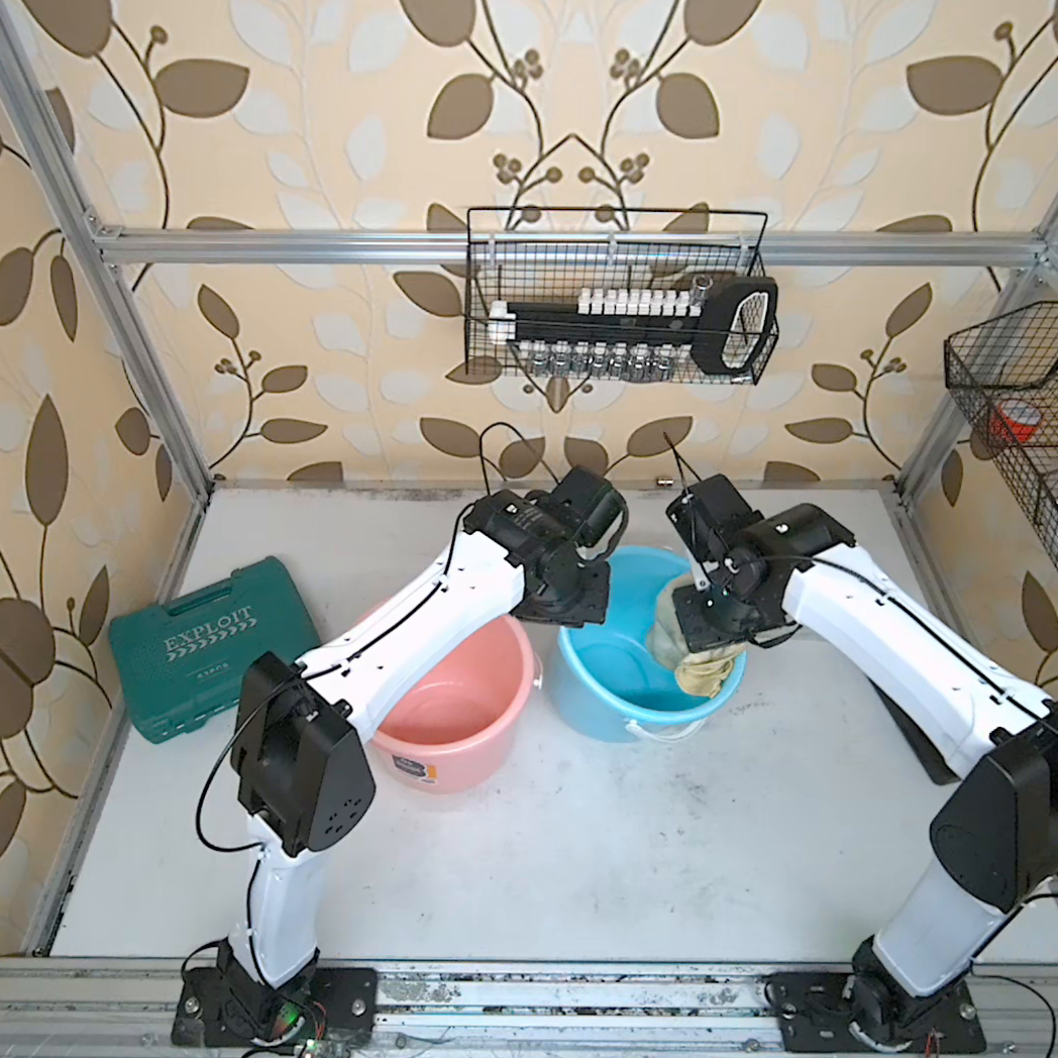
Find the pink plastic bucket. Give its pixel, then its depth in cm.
(454, 734), 76.2 cm
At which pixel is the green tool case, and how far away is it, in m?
(181, 662), 0.961 m
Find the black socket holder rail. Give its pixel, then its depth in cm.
(731, 321), 85.0 cm
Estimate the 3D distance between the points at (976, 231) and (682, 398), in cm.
41.4
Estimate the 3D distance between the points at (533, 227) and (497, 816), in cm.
72.2
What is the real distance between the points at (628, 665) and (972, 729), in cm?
54.8
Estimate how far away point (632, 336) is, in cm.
87.5
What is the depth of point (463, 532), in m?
0.591
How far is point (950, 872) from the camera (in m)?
0.511
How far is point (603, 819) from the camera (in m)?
0.882
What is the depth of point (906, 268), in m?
0.971
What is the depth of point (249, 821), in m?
0.559
